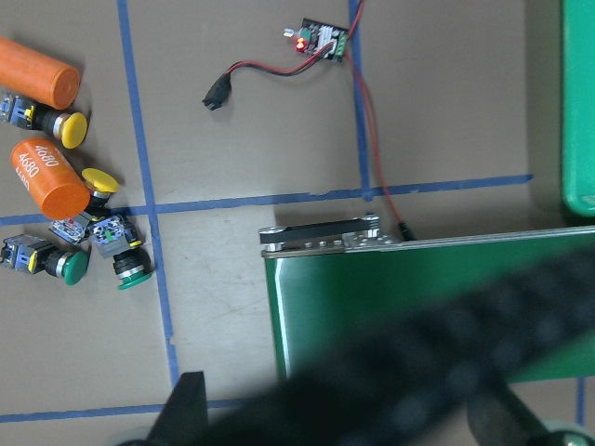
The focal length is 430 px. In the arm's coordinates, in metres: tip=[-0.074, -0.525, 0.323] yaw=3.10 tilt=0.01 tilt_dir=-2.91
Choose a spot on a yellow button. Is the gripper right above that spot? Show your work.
Yellow button: pixel (104, 183)
Going straight down, the gripper lands at: (328, 350)
Offset right in the image ≈ -0.213 m
Offset up in the image ≈ 0.073 m
Image right, in the arm's axes = (cos(yaw), sin(yaw)) = (cos(3.10), sin(3.10)) = (-0.999, 0.042)
Image up, in the arm's axes = (-sin(yaw), cos(yaw)) = (-0.042, -0.999)
Move = offset right × image right + offset up × image up = -0.213 × (-0.999, 0.042) + 0.073 × (-0.042, -0.999) = (0.210, -0.082) m
Goal = tip + move = (-0.074, -0.525) + (0.210, -0.082) = (0.136, -0.607) m
Distance to move = √(0.210² + (-0.082)²) = 0.225 m
Lined up (within 0.02 m)? 0.225 ≥ 0.02, so no
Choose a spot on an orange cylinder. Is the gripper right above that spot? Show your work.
Orange cylinder: pixel (60, 194)
Going straight down, the gripper lands at: (328, 350)
Offset right in the image ≈ -0.239 m
Offset up in the image ≈ 0.064 m
Image right, in the arm's axes = (cos(yaw), sin(yaw)) = (cos(3.10), sin(3.10)) = (-0.999, 0.042)
Image up, in the arm's axes = (-sin(yaw), cos(yaw)) = (-0.042, -0.999)
Move = offset right × image right + offset up × image up = -0.239 × (-0.999, 0.042) + 0.064 × (-0.042, -0.999) = (0.236, -0.074) m
Goal = tip + move = (-0.074, -0.525) + (0.236, -0.074) = (0.162, -0.599) m
Distance to move = √(0.236² + (-0.074)²) = 0.247 m
Lined up (within 0.02 m)? 0.247 ≥ 0.02, so no
